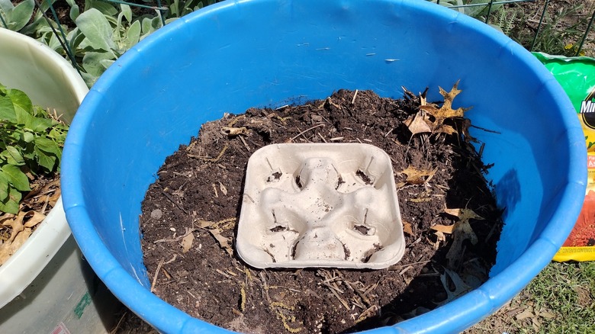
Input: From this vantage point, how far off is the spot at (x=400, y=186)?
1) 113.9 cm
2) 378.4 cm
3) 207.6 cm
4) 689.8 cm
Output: 1)
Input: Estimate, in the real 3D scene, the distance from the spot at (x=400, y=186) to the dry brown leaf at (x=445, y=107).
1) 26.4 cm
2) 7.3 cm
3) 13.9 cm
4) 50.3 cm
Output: 3)
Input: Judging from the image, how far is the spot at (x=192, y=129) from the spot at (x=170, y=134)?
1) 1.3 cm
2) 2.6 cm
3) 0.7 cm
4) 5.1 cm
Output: 4)
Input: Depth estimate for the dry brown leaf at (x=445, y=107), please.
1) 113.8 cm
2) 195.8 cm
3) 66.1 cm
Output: 1)
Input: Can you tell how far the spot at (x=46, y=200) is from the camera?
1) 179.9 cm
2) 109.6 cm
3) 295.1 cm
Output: 2)
